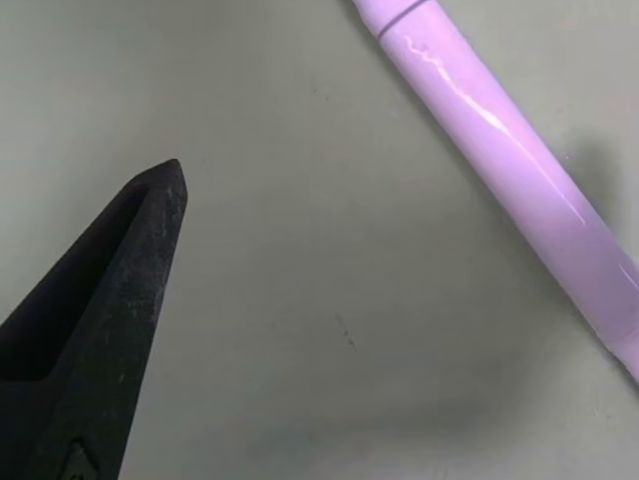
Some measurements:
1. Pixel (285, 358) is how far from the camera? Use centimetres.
16.5 centimeters
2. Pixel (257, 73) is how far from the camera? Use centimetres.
16.2 centimeters
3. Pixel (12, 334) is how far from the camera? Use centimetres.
8.3 centimeters
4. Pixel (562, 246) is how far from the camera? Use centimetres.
14.0 centimeters
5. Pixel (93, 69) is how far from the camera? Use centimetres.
17.1 centimeters
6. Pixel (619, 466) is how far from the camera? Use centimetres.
15.0 centimeters
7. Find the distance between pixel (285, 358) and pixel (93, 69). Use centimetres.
8.9 centimeters
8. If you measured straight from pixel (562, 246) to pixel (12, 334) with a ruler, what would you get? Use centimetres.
10.8 centimeters
